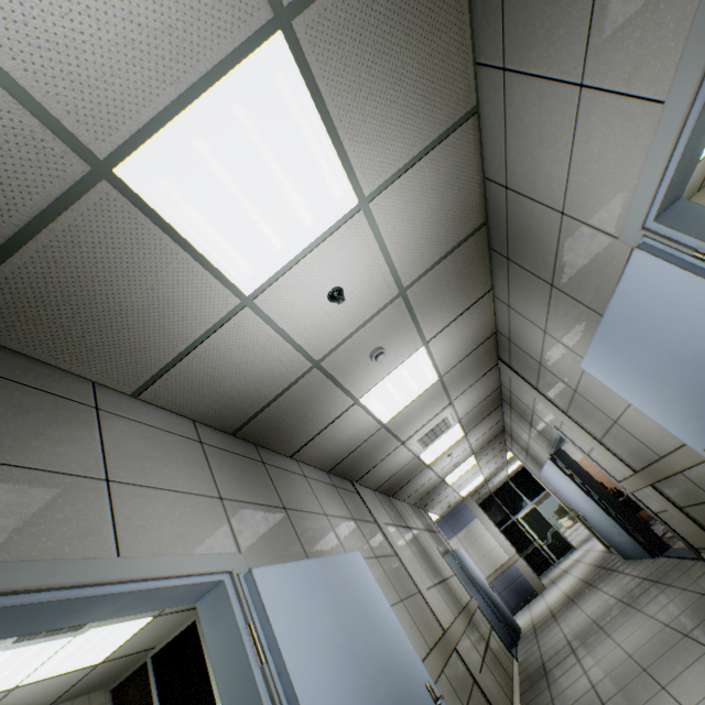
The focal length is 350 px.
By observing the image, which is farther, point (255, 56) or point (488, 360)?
point (488, 360)

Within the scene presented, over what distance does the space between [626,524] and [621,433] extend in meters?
3.39

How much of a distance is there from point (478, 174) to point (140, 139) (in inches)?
89.7

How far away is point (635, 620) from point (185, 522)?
550 cm

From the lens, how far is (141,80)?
4.58ft

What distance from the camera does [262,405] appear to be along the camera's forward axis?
3.11 metres

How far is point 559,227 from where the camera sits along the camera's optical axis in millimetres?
2498

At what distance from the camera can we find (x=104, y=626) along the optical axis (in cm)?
419

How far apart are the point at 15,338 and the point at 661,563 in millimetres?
8027

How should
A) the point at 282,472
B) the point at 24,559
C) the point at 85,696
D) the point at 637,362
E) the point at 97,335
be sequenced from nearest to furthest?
the point at 24,559 → the point at 97,335 → the point at 637,362 → the point at 282,472 → the point at 85,696

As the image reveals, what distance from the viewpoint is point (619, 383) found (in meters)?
2.82

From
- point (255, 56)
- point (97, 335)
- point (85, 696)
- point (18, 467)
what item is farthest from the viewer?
point (85, 696)

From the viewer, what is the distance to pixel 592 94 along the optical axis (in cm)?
170

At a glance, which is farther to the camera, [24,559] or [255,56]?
[255,56]

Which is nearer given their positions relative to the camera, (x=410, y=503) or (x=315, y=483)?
(x=315, y=483)

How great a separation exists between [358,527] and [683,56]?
454cm

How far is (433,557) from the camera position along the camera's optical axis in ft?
21.7

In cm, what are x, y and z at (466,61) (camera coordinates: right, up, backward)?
(67, 171, -207)

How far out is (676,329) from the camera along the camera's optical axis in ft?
6.82

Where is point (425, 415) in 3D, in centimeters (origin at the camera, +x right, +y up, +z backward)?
(112, -97, -538)

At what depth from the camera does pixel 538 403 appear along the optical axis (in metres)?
5.46

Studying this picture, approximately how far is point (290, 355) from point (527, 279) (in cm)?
229

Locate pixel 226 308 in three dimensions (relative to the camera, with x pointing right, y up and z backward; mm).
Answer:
(-814, 281, -2275)
